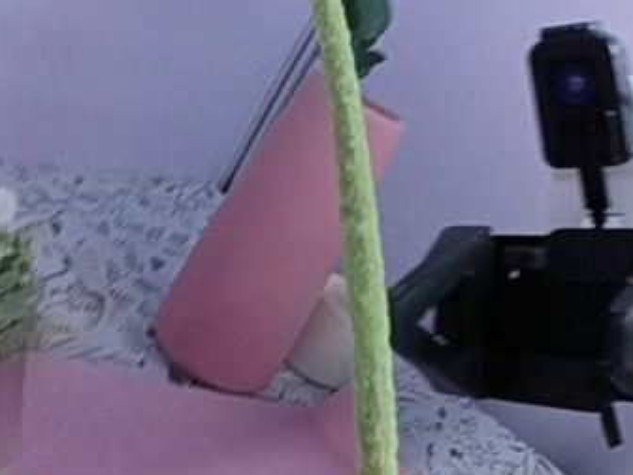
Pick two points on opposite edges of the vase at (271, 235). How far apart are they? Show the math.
Actual size ≈ 10.3 cm
Edge pixels: (221, 209), (333, 268)
Size in the image = √((333 - 221)² + (268 - 209)²) = 127 px
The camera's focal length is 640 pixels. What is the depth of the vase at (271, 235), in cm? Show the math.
Distance from the camera = focal length · actual size / size in the image = 640 · 10.3 / 127 = 51.9 cm
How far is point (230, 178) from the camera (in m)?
1.022
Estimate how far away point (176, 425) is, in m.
0.457
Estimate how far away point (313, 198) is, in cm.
48.7
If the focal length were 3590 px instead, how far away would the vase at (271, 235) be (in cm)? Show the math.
Distance from the camera = focal length · actual size / size in the image = 3590 · 10.3 / 127 = 291.2 cm
